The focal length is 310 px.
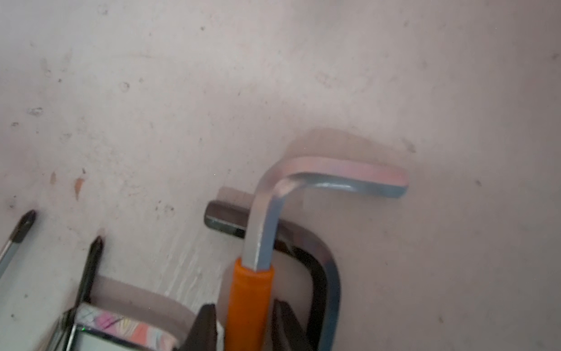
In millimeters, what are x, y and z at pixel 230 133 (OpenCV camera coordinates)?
(-17, -13, 100)

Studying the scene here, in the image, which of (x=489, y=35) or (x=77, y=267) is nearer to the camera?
(x=489, y=35)

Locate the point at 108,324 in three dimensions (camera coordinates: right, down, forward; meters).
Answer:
(-0.059, 0.048, 0.102)

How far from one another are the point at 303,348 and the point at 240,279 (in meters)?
0.02

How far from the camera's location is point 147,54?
10.2 centimetres

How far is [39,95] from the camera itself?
4.29 inches

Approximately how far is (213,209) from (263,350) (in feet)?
0.15

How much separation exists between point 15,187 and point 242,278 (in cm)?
10.4

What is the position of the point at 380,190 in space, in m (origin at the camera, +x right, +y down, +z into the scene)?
(0.028, 0.003, 0.092)

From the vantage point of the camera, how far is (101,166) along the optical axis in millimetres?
107

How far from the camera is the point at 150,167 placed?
4.12 inches

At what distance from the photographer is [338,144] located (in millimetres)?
96

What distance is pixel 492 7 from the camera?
8.8 cm

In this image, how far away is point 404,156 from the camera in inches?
3.69

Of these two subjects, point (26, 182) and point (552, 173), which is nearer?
point (552, 173)

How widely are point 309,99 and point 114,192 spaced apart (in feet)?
0.25

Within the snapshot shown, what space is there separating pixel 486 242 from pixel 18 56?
176 millimetres

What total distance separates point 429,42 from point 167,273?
108 mm

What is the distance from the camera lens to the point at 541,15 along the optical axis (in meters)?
0.09

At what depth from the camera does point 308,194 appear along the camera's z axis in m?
0.10
